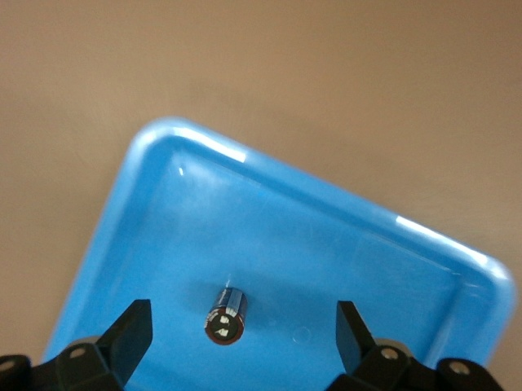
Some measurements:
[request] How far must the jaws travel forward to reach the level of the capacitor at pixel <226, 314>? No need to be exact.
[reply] Close to 59 mm.
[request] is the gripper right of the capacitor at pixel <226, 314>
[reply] yes
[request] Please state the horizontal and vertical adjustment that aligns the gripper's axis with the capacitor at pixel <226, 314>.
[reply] It's 16 mm to the left and 26 mm down in the gripper's frame.
